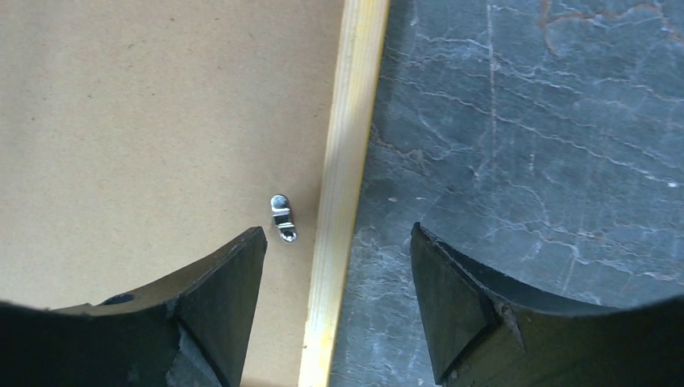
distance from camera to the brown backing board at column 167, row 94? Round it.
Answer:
15cm
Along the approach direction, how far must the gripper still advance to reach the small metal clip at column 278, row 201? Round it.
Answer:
2cm
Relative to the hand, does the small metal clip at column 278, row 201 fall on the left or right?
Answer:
Left
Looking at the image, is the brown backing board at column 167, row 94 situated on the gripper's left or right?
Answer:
Left
